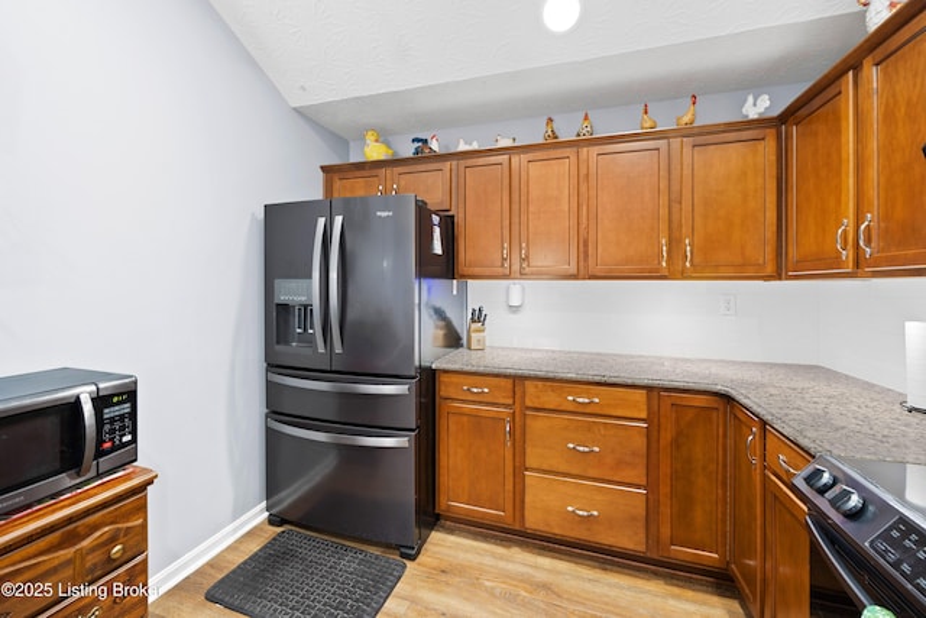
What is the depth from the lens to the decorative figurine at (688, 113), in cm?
215.2
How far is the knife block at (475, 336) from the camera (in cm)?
264.3
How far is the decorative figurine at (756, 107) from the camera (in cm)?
212.3
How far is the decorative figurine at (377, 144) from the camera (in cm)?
272.1
